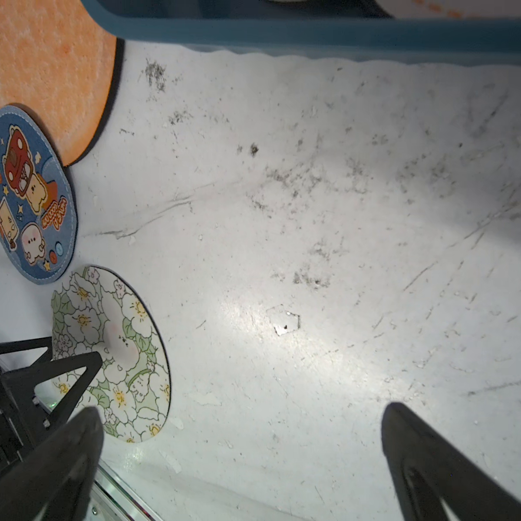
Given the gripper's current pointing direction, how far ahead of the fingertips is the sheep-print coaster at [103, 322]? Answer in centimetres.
17.9 cm
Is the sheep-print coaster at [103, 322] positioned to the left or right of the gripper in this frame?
left
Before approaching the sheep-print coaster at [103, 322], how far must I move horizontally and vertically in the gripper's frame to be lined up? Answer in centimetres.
14.2 cm to the left, 10.5 cm down
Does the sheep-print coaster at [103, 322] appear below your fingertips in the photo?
no
